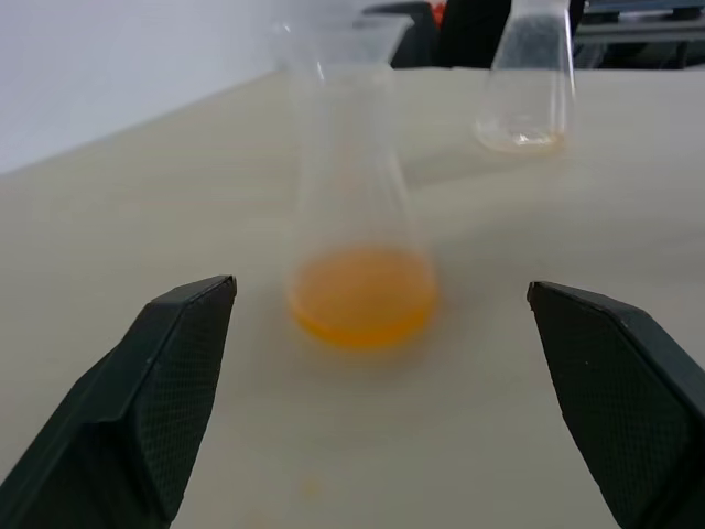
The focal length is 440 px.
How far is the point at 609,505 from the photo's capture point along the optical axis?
72 mm

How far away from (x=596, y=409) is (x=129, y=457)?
0.245 ft

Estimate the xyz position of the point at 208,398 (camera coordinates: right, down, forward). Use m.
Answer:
(-0.027, 0.025, 0.083)

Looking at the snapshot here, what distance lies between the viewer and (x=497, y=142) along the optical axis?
1.357 ft

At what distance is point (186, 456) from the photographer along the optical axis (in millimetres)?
72

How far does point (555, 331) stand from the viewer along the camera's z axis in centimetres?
9.0

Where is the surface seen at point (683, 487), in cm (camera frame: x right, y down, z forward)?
(4.6, 3.1, 5.9)

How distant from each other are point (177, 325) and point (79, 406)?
0.057ft

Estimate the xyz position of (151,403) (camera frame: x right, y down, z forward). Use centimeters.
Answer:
(-2.8, 1.9, 6.1)

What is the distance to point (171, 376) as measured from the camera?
6.6 centimetres

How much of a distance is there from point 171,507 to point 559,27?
389 millimetres

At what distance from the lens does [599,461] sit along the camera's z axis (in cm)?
7.4

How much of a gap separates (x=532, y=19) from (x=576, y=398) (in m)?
0.34

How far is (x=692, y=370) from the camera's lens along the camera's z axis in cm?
6.2

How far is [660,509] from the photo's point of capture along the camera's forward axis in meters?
0.06

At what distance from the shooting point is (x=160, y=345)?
0.07 m

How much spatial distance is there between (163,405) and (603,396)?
7.1 cm

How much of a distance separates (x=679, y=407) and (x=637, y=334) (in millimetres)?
13
